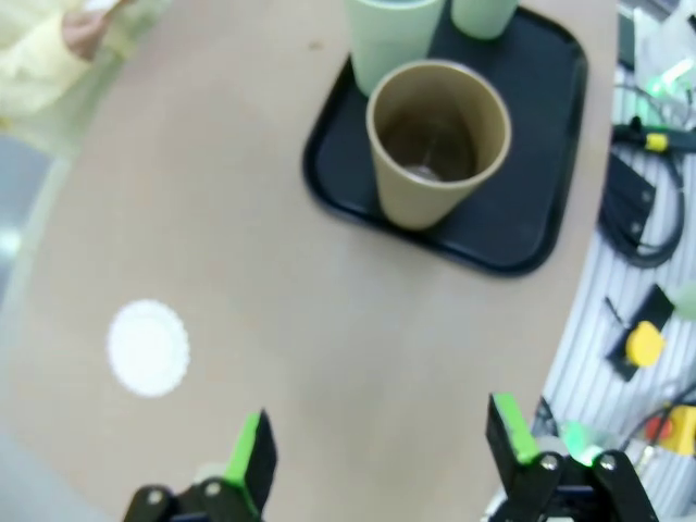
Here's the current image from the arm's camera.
I'd like the distance from the camera to point (452,112). Report lengths in meters. Number only.
0.272
How much is the distance from point (452,112) to point (345,355) (meters)? Number only.
0.232
From the camera's point of view, is point (560,434) or point (351,14) farther away?
point (560,434)
What's the distance from my viewpoint to point (133,473) (meters)? Number only.
0.363
How far is it from point (560,434) over to point (399,111) (meters)? Number only.
0.469
Which is nearer in depth, point (400,92) or point (345,355)?
point (400,92)
